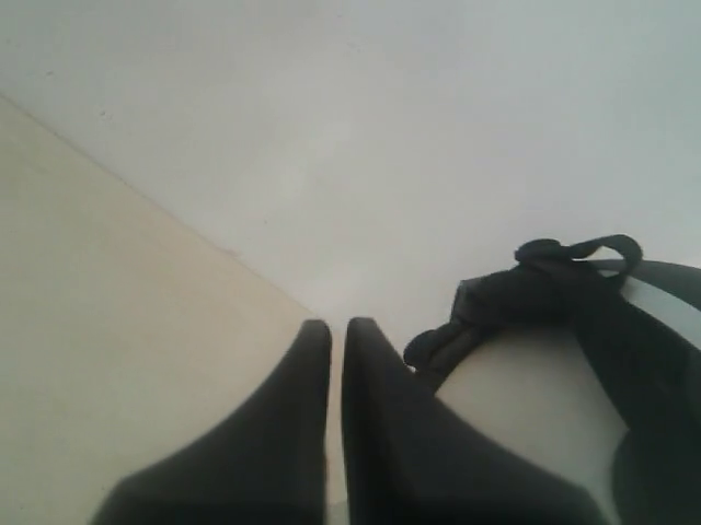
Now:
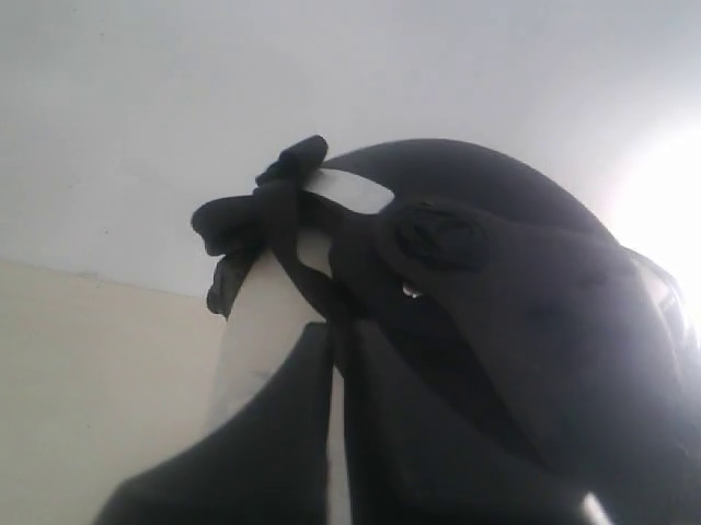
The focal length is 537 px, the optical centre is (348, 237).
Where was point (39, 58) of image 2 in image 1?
[290, 47]
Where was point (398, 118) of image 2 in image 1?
[580, 208]
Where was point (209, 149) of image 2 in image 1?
[390, 176]
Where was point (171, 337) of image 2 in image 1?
[279, 337]
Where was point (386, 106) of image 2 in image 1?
[574, 192]
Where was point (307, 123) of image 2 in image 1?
[490, 182]
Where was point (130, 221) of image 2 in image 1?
[291, 216]
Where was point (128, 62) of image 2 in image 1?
[361, 75]
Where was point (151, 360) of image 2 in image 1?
[259, 353]
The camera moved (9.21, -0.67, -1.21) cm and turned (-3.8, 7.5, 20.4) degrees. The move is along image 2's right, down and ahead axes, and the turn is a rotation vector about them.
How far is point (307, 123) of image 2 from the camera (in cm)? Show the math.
Same point in image 1: (490, 182)
Lens distortion: small
Without the rotation = (490, 182) rotated by (3.8, -7.5, -20.4) degrees = (386, 115)
Disparity in x = 386 - 307 = 79 px
Pixels from centre = 386 - 348 = 38 px
Depth = (focal length · move right - pixels from centre · move ahead) / disparity = (537 · 9.21 - 38 · (-1.21)) / 79 = (4945.77 - (-45.98)) / 79 = 4991.75 / 79 = 63.2 cm
